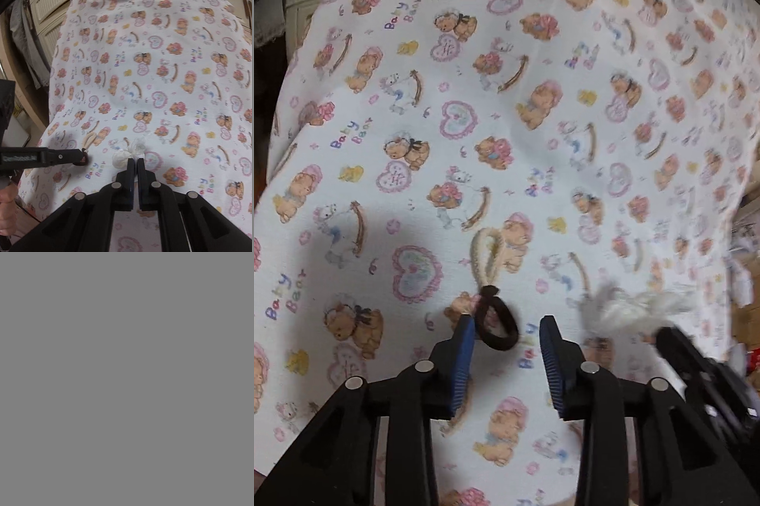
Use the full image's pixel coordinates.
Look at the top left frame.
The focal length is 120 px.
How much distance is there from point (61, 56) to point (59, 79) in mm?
74

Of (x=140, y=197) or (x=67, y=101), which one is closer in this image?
(x=140, y=197)

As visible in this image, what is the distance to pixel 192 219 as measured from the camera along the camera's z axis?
43mm

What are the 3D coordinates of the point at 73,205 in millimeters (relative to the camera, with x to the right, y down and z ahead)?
(-33, 48, 54)

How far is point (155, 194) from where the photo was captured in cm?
7.0

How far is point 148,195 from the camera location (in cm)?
7.0

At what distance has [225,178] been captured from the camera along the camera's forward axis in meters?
0.112

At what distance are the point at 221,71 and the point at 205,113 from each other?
0.099m

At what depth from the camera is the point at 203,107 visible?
0.628 ft

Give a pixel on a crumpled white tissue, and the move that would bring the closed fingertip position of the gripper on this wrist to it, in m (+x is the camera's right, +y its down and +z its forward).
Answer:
(128, 153), offset (-0.008, -0.007, 0.021)

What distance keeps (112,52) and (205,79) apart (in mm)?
215

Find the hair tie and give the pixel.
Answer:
(84, 158)

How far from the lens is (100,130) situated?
0.242 meters

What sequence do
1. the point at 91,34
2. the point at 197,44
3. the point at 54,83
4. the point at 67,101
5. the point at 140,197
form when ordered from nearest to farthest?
1. the point at 140,197
2. the point at 197,44
3. the point at 91,34
4. the point at 54,83
5. the point at 67,101

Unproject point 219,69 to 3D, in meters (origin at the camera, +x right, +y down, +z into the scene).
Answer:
(0.181, -0.116, 0.162)

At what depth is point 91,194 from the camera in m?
0.071

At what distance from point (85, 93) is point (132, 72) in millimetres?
147

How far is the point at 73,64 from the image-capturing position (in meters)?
0.307

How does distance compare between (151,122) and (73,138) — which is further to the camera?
(73,138)
